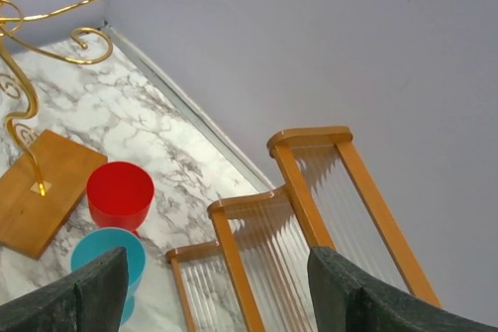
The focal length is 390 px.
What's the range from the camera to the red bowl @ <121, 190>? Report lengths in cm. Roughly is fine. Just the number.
52
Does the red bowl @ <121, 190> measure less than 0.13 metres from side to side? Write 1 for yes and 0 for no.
1
